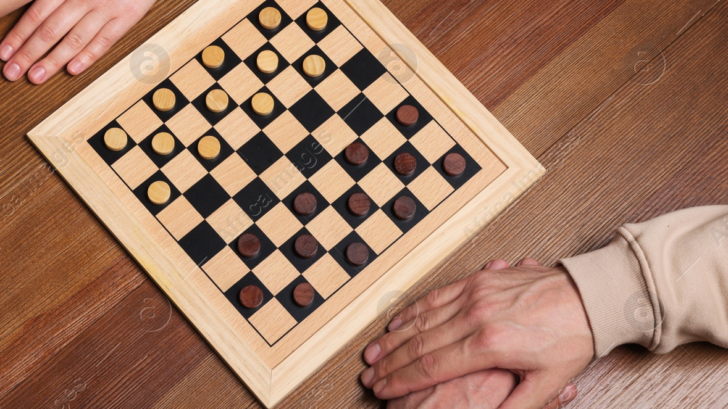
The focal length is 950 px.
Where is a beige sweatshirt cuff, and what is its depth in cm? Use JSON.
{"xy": [614, 295], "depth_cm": 76.4}
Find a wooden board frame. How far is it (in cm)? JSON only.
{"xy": [178, 45], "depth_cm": 84.0}
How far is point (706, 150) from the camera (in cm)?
82.1
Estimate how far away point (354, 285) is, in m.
0.79
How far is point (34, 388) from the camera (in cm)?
76.6
